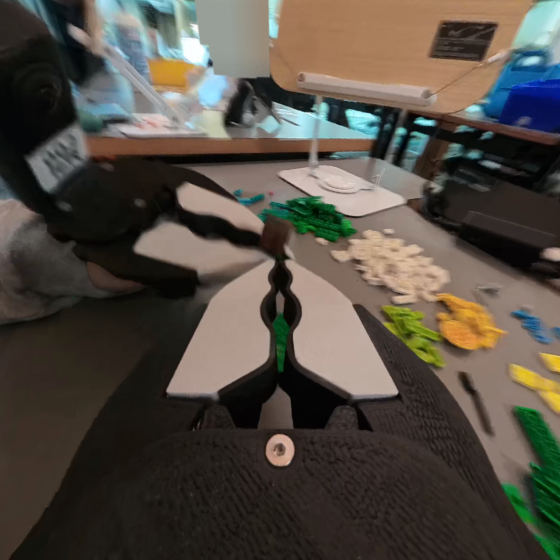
| pixel (x=170, y=520) range from camera (meters) | 0.042 |
| nearer the camera, pixel (x=225, y=308) or pixel (x=334, y=236) | pixel (x=225, y=308) |
| pixel (x=217, y=104) depth (meters) | 0.904 |
| less depth (pixel (x=118, y=375) vs pixel (x=7, y=45)) | pixel (x=7, y=45) |
| depth reading for pixel (x=420, y=310) (meters) | 0.258 |
